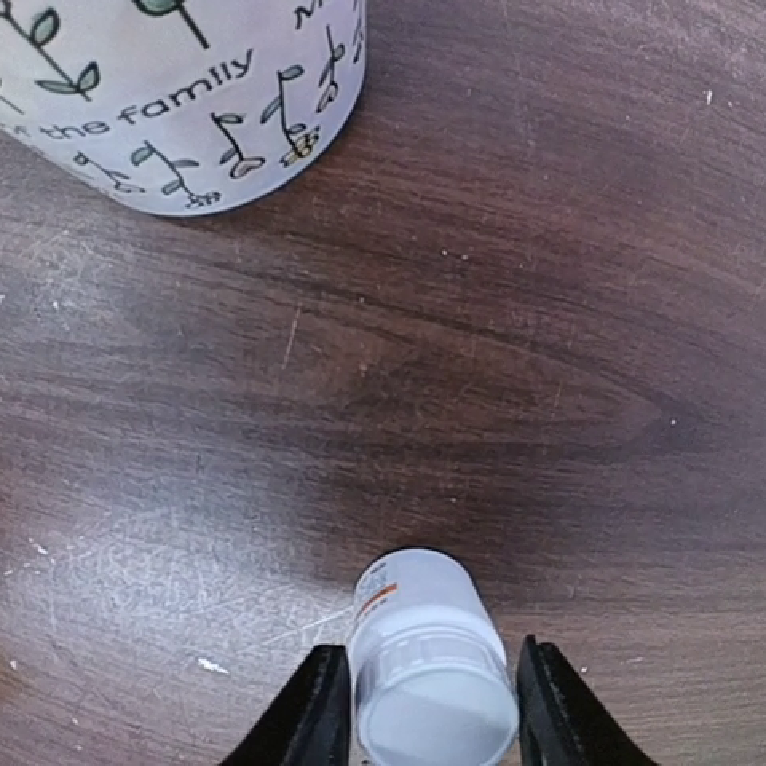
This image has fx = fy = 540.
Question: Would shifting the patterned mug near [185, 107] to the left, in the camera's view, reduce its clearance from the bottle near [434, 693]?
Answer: No.

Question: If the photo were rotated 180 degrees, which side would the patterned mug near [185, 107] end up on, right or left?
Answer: Right.

